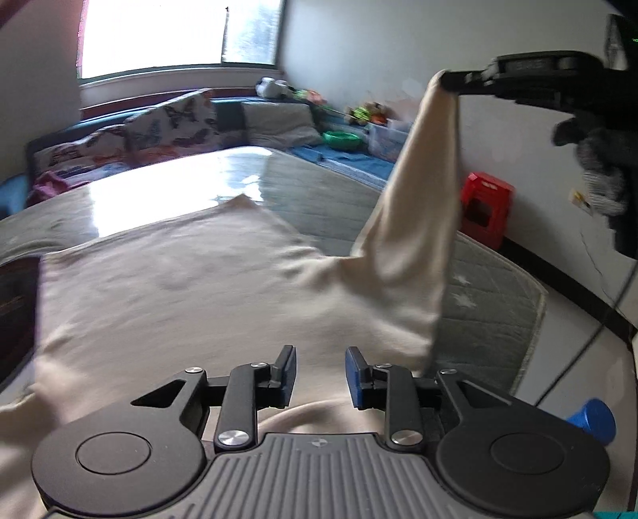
For the spot at (128, 341) and the spot at (398, 90), which is farther from the camera?
Answer: spot at (398, 90)
Which one's further back, the spot at (392, 275) or the spot at (536, 155)?
Answer: spot at (536, 155)
please estimate depth for the spot at (170, 448)
Use m. Digits only.
Answer: 0.05
Checking: how far is the spot at (257, 90) from my camera right now? Use m. Digits only.
Answer: 2.10
I want to know how far the spot at (536, 157) is from the camera. Use m. Digits only.
Answer: 1.37
How much is the distance from the spot at (392, 275) to the spot at (536, 157)? Use m. Digits only.
Answer: 1.87
Distance from the spot at (257, 90) to the spot at (128, 341)? Use m. Digits only.
Answer: 2.57
What's the straight distance from the spot at (170, 448) over to the spot at (398, 90)? Use m. Digits only.
Answer: 2.44
